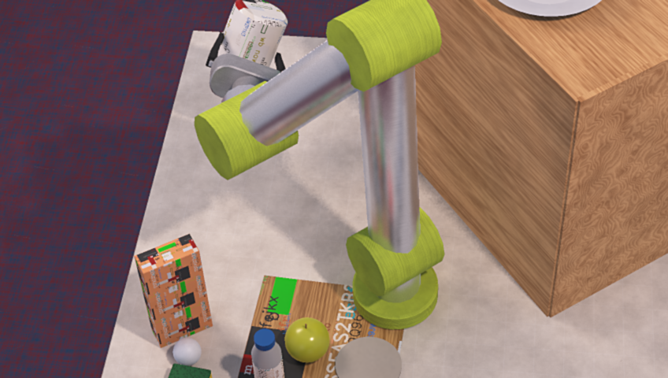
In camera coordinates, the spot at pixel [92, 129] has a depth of 12.2 feet.
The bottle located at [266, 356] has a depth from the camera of 6.6 feet.
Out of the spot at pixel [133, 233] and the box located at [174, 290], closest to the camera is the box located at [174, 290].
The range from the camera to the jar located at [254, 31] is 7.2 feet.
